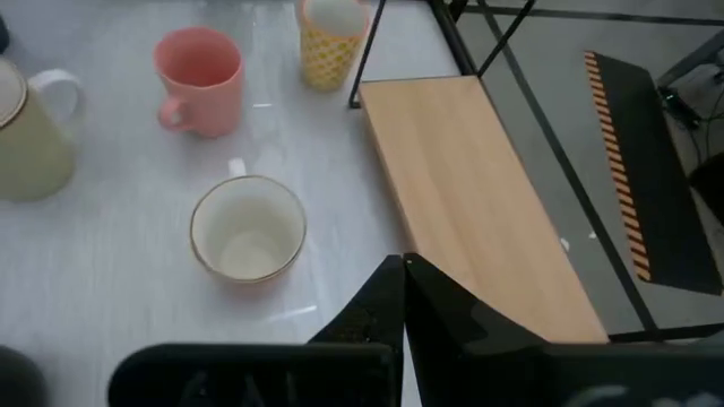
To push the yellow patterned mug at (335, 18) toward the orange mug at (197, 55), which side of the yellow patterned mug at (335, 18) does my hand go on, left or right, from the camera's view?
right
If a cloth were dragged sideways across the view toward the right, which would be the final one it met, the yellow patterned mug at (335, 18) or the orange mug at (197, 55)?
the yellow patterned mug
